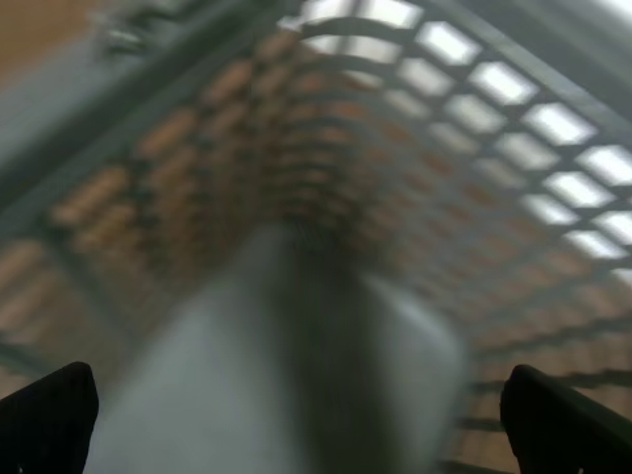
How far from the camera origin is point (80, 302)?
0.607 feet

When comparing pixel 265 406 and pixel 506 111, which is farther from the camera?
pixel 265 406

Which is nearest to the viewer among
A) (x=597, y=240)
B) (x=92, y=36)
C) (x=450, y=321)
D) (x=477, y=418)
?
(x=92, y=36)

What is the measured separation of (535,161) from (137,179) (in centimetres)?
21.1

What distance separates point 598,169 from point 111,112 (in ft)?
0.766

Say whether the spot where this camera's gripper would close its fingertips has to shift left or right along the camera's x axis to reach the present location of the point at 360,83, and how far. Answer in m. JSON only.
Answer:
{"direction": "right", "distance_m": 0.032}

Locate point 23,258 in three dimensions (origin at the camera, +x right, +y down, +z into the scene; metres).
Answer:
(-0.096, 0.007, 0.135)

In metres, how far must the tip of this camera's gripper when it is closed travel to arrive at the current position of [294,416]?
0.258

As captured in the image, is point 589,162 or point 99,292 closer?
point 99,292

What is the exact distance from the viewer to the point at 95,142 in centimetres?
13.1

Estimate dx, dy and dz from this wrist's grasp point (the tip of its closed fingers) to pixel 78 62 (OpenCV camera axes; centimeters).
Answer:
(-6.2, -8.3, 2.3)

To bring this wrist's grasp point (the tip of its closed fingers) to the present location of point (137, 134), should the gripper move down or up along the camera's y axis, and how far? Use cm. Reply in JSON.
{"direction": "up", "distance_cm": 7.0}

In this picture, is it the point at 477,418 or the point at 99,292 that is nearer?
the point at 99,292

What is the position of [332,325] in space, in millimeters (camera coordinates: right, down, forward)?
(14, 76, 370)

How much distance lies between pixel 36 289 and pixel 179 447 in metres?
0.198

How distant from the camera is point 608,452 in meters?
0.066

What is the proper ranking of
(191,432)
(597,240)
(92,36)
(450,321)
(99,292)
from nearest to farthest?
1. (92,36)
2. (99,292)
3. (597,240)
4. (191,432)
5. (450,321)

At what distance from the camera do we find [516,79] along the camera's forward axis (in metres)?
0.223

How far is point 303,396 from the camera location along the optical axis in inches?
13.31

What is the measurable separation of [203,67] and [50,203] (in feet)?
0.239

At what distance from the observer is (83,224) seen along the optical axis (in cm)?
15.2

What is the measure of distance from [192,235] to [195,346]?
11.2 centimetres

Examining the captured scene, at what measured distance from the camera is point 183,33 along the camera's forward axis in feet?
0.453

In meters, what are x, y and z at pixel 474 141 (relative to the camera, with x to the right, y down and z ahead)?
(0.094, -0.057, 0.259)

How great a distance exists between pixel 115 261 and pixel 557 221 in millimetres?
246

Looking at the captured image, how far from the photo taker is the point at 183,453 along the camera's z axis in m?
0.297

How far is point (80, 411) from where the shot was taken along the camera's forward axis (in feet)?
0.302
